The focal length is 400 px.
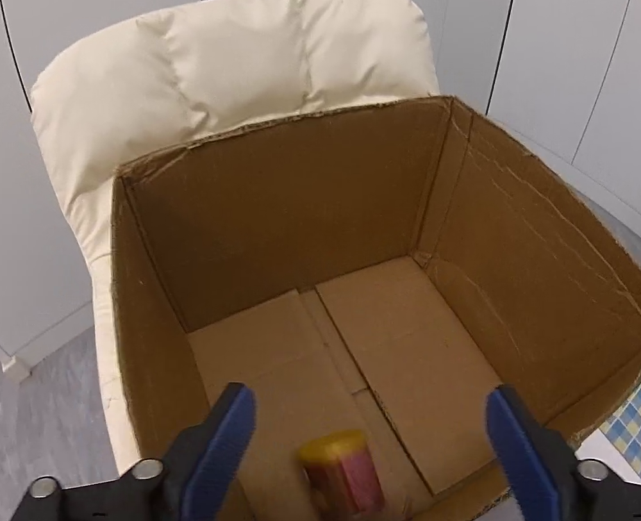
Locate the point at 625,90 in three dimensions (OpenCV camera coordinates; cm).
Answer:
(96.4, -58.6, 90.7)

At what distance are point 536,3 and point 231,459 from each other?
1.540 meters

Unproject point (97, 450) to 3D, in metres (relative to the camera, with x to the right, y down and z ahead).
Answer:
(-0.520, 0.412, 0.713)

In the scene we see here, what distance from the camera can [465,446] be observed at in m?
0.321

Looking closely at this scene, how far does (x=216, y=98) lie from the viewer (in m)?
0.427

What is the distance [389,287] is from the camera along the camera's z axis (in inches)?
17.45

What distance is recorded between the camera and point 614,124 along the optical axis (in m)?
1.004

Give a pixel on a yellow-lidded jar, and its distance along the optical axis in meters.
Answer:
[343,480], 0.272 meters

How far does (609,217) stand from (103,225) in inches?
59.30

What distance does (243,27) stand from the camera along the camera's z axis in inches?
16.00

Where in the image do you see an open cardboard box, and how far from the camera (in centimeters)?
(275, 214), 34.2 centimeters

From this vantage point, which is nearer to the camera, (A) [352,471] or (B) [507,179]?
(A) [352,471]

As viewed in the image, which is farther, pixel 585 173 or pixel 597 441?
pixel 585 173

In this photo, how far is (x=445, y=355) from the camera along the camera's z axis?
1.271 feet

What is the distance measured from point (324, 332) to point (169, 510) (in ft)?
1.141

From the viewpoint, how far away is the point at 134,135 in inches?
14.68

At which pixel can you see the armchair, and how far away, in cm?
[243,47], 41.4 cm

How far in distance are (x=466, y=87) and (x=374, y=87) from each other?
3.397 feet

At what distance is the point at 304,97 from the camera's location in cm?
48.4

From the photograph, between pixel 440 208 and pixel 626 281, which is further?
pixel 440 208
